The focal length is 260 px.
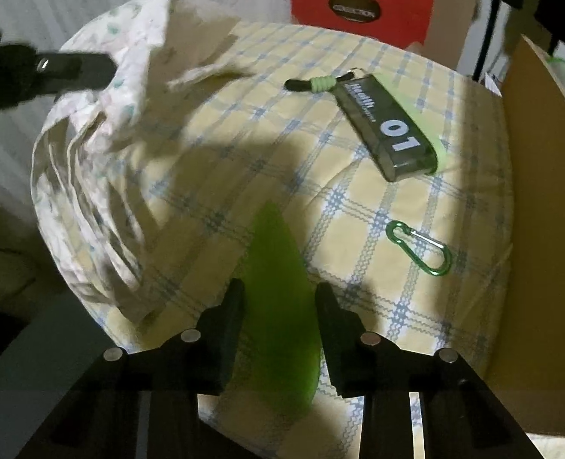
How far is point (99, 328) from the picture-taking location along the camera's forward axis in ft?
0.41

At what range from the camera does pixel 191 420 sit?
0.04 m

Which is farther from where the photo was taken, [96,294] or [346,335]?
[96,294]

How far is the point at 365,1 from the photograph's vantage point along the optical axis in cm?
36.5

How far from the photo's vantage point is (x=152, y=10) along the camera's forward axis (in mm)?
87

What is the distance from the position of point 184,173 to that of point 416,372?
6.79 inches

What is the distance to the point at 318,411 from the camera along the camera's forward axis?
0.332ft

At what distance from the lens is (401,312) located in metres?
0.12

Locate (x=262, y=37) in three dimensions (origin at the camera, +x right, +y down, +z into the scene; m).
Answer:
(-0.025, -0.246, 0.273)

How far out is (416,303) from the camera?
123mm

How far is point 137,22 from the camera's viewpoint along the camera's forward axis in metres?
0.09

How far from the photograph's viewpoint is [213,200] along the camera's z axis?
0.16m

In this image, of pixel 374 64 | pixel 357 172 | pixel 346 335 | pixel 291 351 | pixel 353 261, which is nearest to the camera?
pixel 346 335

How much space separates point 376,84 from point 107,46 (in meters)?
0.18

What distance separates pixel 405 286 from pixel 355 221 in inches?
1.84

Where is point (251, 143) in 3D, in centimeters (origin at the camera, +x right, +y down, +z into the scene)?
(-2.2, -6.1, 17.9)

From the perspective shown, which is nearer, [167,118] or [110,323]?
[110,323]

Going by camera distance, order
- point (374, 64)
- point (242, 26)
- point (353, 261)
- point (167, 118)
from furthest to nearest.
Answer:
point (242, 26)
point (374, 64)
point (167, 118)
point (353, 261)

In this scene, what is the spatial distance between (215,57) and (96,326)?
11.52 inches

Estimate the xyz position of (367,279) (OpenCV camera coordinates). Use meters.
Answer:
(0.045, 0.026, 0.132)

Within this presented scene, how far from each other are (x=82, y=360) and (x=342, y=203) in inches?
7.60

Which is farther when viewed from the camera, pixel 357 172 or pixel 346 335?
pixel 357 172

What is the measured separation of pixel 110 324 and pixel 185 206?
8.8cm
